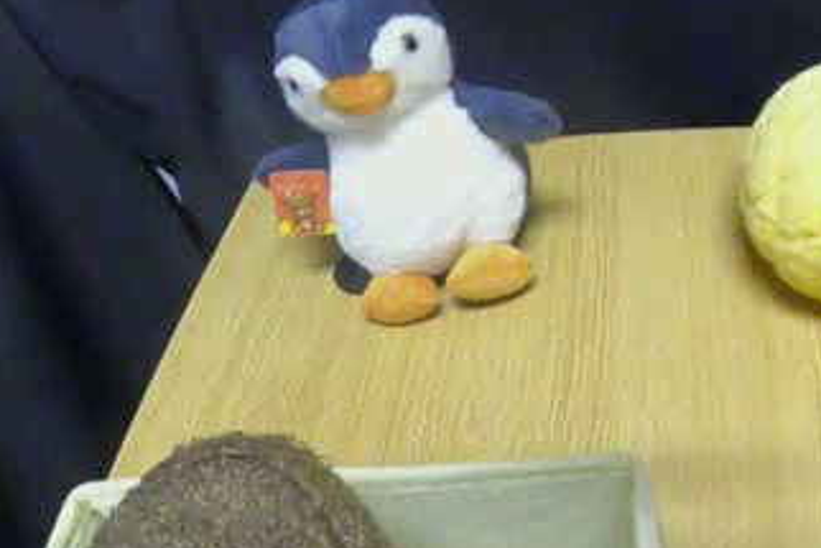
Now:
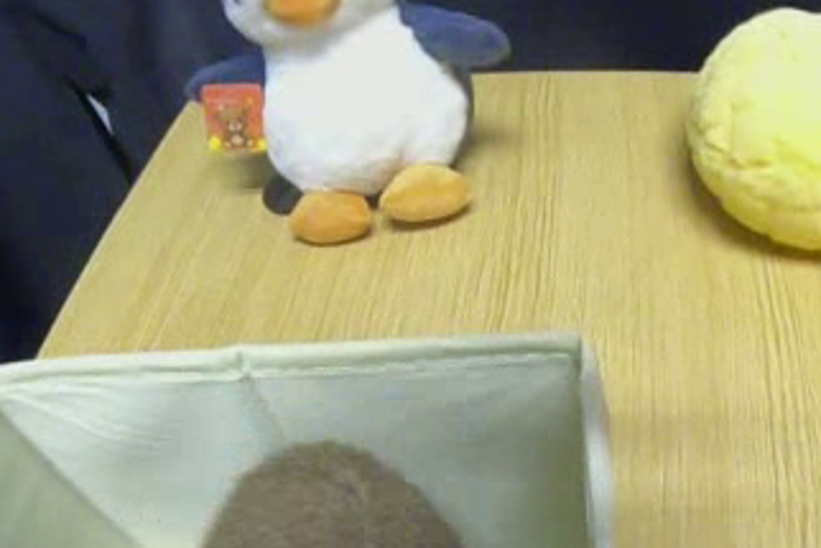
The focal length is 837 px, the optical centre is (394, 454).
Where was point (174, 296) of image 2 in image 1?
[254, 378]
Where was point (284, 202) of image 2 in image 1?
[355, 283]
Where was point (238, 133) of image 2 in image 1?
[306, 218]
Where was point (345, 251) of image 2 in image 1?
[416, 330]
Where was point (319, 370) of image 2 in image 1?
[399, 483]
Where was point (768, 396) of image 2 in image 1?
out of view
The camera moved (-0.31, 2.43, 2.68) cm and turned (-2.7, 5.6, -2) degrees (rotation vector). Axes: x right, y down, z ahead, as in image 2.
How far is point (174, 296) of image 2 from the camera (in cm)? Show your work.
In image 1: (254, 378)
Lens distortion: too large to triangulate
Estimated depth ~ 50.3 cm
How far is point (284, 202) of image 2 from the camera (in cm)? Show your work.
In image 1: (355, 283)
Lens distortion: too large to triangulate
Estimated depth ~ 51.1 cm
